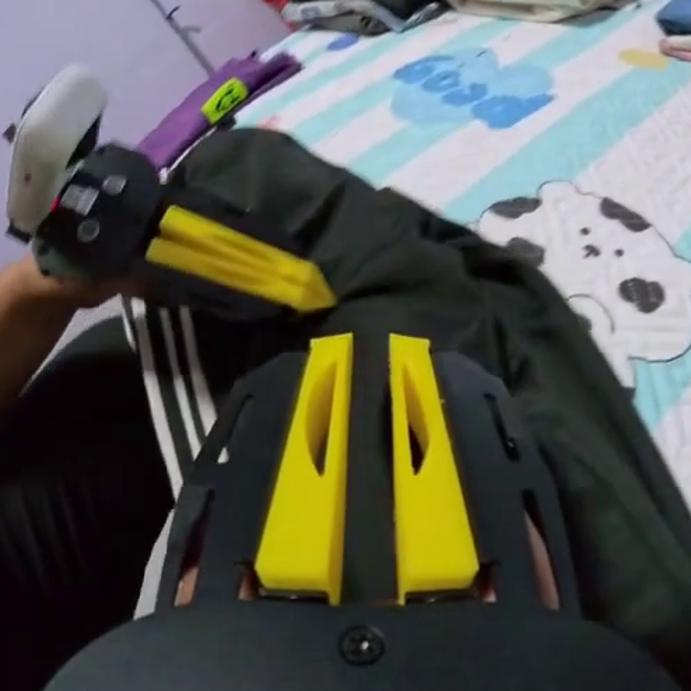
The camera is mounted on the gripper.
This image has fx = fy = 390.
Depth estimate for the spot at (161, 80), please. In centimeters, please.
212.5 centimeters
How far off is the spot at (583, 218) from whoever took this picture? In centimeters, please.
25.5 centimeters
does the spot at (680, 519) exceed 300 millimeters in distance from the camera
no
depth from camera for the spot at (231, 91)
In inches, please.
23.7 inches
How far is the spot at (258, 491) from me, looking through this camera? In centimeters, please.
7.4 centimeters
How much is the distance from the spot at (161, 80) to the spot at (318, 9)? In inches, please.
84.3 inches
